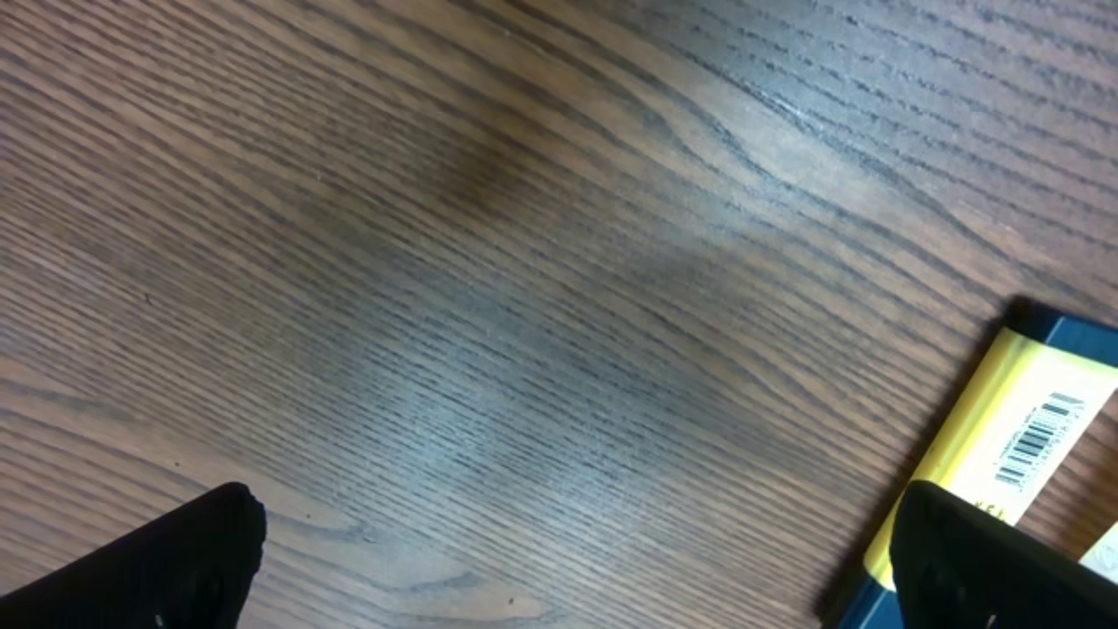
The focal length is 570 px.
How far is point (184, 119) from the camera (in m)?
0.14
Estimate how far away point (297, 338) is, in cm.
16.0
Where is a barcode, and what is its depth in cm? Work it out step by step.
Position in the image: (1026, 453)
Opposite edges: (1005, 483), (1066, 396)
Span in the image = sqrt((1066 - 1005)^2 + (483 - 396)^2) = 106 px
Physical span ≈ 2.5 cm
Distance = focal length * physical span / span in the image = 570 * 2.5 / 106 = 13.4 cm
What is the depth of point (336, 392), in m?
0.17
